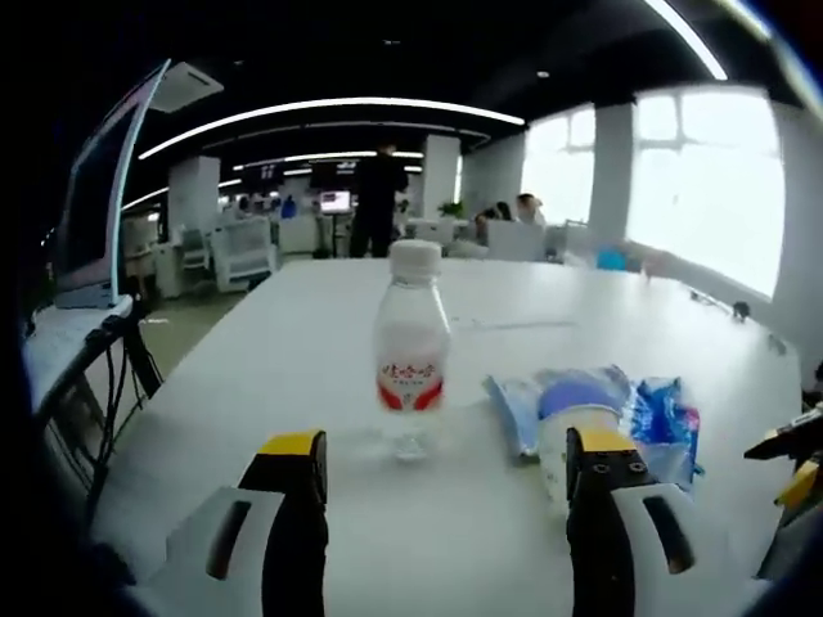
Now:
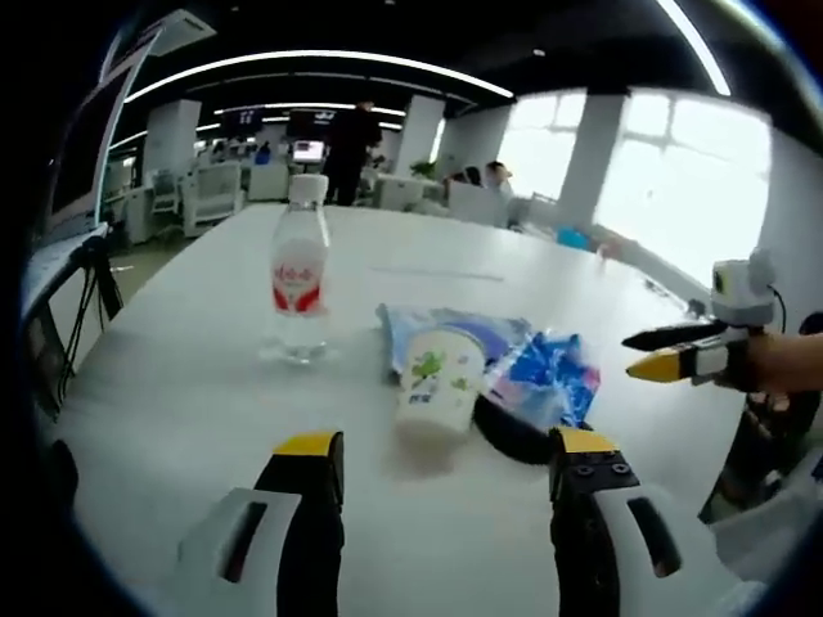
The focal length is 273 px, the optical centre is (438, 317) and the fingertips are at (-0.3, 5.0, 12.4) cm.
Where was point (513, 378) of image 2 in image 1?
[636, 437]
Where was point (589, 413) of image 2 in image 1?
[697, 454]
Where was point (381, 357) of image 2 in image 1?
[502, 438]
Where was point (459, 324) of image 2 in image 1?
[566, 387]
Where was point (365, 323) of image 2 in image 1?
[468, 397]
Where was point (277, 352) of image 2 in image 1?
[381, 449]
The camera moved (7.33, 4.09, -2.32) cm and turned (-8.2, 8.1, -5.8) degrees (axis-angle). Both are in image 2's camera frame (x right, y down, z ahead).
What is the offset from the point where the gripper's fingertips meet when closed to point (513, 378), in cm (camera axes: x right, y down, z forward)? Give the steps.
Same point in image 1: (636, 437)
Lens distortion: too large to triangulate
Depth ≈ 24.7 cm
Right of the camera ≈ 7.1 cm
Down from the camera ≈ 5.8 cm
From the fingertips = (right, down, depth) - fingertips = (7.1, 5.8, 24.7) - (-0.3, 5.0, 12.4) = (7.4, 0.8, 12.3) cm
Between the fingers? no
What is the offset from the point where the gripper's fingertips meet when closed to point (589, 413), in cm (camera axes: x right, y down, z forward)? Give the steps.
Same point in image 1: (697, 454)
Lens distortion: too large to triangulate
Depth ≈ 27.5 cm
Right of the camera ≈ 17.9 cm
Down from the camera ≈ 11.4 cm
From the fingertips = (right, down, depth) - fingertips = (17.9, 11.4, 27.5) - (-0.3, 5.0, 12.4) = (18.2, 6.4, 15.1) cm
Between the fingers? no
